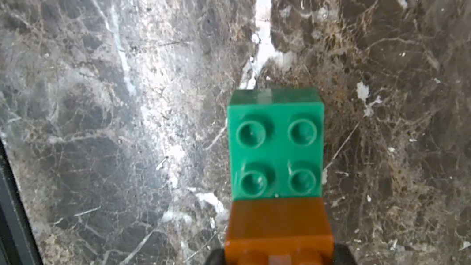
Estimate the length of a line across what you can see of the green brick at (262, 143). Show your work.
Real size ≈ 3.1 cm
Endpoints: (229, 145), (322, 141)
Size in pixels = sqrt((322 - 229)^2 + (145 - 141)^2) = 93 px
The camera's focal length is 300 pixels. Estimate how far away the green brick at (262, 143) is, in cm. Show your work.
Distance = focal length * real size / size in pixels = 300 * 3.1 / 93 = 10.0 cm
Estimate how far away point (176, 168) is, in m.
0.185
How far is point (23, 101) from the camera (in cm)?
17.2
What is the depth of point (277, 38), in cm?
16.6
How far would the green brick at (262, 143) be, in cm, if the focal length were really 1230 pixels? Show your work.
Distance = focal length * real size / size in pixels = 1230 * 3.1 / 93 = 41.0 cm
